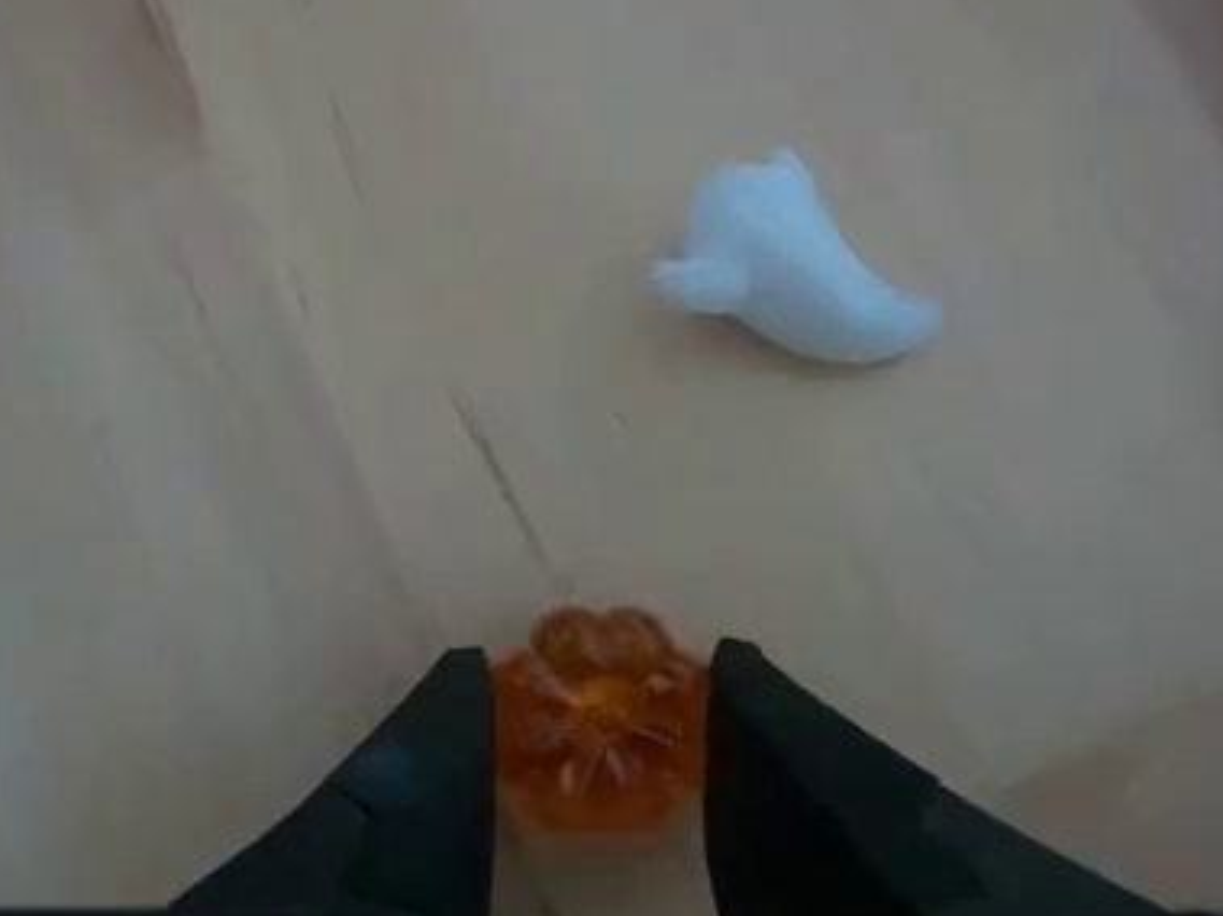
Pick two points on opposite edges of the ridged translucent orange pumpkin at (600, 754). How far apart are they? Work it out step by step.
Actual span ≈ 2.2 cm
Edges: (600, 611), (600, 833)
Apparent span = 833 - 611 = 222 px
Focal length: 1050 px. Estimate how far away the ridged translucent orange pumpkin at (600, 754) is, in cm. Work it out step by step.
Depth = focal length · actual span / apparent span = 1050 · 2.2 / 222 = 10.4 cm
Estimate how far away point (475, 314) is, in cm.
12.0
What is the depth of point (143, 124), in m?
0.122
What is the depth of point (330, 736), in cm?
11.2
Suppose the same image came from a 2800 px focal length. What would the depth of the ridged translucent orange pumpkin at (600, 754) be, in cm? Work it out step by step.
Depth = focal length · actual span / apparent span = 2800 · 2.2 / 222 = 27.7 cm
